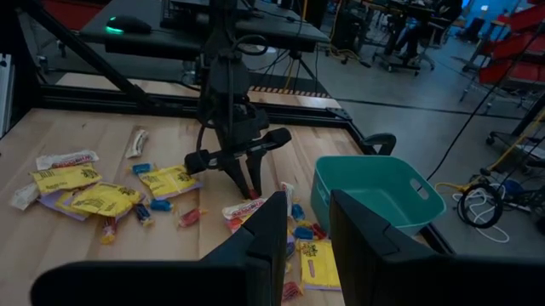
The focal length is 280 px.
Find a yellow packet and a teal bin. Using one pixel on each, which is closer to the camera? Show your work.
Yellow packet: at (69, 178), depth: about 41.3 cm
Teal bin: at (379, 179), depth: about 55.6 cm
Comparison: 41.3 < 55.6
Closer to the camera: yellow packet
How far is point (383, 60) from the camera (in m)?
4.501
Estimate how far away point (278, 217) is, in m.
0.081
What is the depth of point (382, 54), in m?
4.628
